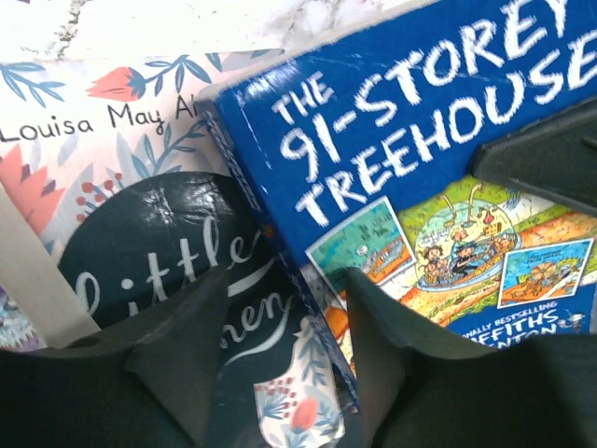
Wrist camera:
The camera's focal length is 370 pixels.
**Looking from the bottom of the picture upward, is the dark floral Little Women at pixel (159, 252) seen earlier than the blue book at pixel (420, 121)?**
yes

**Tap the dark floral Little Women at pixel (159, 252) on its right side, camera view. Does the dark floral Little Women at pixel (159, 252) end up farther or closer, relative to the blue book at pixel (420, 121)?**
farther

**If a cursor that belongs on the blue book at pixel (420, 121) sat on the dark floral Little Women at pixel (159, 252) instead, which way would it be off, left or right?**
left

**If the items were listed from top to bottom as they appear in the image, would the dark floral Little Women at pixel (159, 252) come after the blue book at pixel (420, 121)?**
yes

